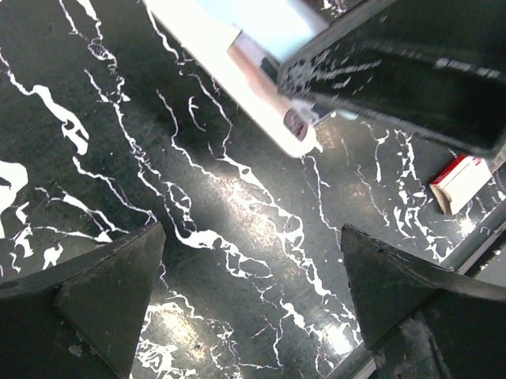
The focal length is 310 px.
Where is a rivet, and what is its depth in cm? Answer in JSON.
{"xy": [296, 123], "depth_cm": 14.4}
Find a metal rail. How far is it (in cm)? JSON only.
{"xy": [251, 69], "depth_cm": 13.6}
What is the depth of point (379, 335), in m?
0.104
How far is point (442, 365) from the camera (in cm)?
7.1
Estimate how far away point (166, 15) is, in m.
0.127
